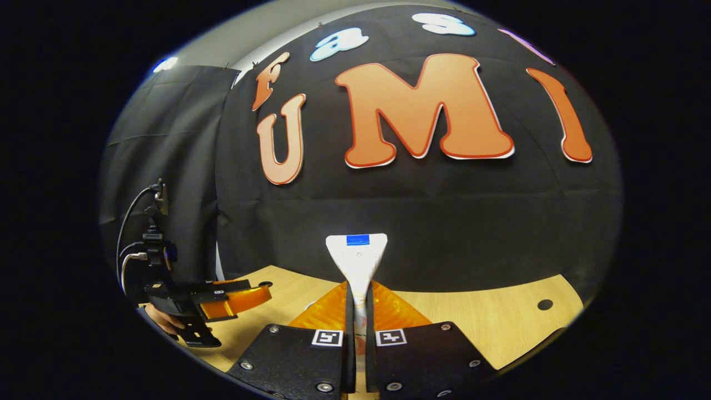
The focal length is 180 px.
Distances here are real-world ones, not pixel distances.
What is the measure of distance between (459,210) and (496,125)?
210 mm

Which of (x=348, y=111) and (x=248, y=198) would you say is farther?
(x=248, y=198)

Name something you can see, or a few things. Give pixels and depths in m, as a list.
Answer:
- white toothpaste (356,256): 0.141 m

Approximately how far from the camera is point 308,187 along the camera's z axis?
19.29 inches

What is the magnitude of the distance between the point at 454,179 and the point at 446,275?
258 mm

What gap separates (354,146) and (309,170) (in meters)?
0.160

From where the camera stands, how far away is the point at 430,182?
327 mm

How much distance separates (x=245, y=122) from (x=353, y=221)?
74.3 centimetres

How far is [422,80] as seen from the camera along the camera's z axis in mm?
267

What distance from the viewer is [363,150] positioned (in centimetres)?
38.0

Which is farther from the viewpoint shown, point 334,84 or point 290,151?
point 290,151

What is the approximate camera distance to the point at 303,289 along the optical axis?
49.5 centimetres

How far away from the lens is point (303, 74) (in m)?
0.427

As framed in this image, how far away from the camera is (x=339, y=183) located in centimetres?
43.4

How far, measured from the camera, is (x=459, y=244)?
328 millimetres

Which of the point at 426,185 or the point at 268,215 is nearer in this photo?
the point at 426,185

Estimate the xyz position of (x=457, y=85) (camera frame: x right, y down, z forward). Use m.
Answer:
(0.203, -0.275, 0.233)

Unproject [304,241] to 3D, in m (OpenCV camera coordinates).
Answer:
(-0.173, 0.133, 0.548)
